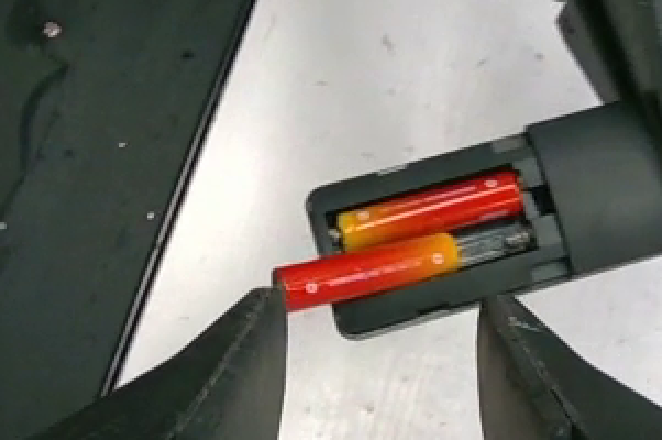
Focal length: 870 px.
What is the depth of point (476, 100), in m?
0.43
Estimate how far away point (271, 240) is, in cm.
39.2
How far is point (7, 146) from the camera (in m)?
0.37
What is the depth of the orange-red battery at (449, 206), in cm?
20.0
